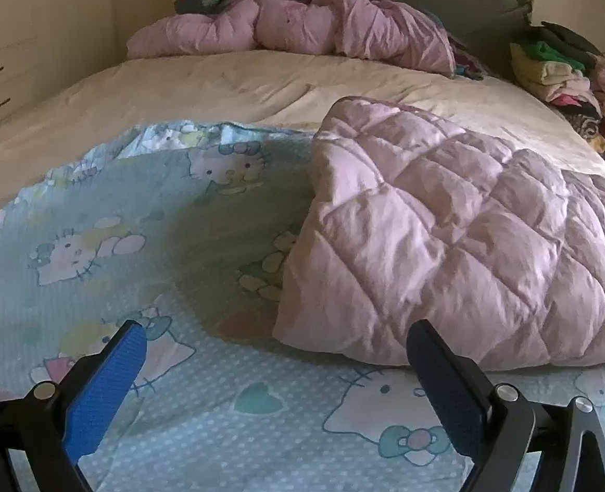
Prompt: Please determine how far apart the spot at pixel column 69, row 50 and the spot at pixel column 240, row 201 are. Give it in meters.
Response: 2.252 meters

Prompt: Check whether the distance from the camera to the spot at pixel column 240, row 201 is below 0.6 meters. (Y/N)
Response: Y

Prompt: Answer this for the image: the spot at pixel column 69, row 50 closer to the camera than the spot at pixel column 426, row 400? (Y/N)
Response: N

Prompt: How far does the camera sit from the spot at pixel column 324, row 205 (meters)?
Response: 0.202 meters

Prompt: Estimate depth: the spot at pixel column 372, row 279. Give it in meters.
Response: 0.178 meters

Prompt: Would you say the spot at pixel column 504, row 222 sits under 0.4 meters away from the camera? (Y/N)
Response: Y

